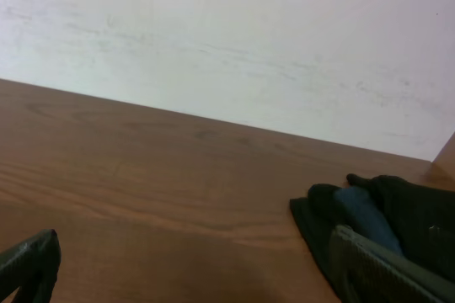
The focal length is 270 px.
(1) Right or left: which way to slide the gripper toward the black garment at (x=421, y=209)?
Solution: That's right.
(2) how far in front of the tool tip is the black garment at (x=421, y=209), along the approach
Round it.
Solution: Still 0.25 metres.
(3) Check whether the blue cloth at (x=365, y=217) sits less than 0.3 metres away from the jaw tips.
Solution: No
